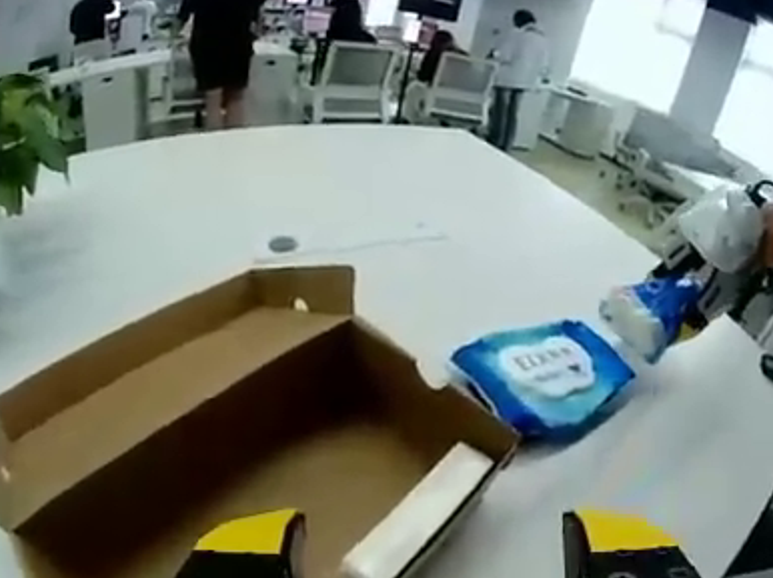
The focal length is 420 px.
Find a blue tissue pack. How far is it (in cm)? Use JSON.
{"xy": [549, 379], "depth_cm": 38.5}
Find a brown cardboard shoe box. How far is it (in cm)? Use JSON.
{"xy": [251, 399], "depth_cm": 26.0}
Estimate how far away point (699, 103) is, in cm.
363.8
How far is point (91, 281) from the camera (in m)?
0.388
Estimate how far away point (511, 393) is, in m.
0.356
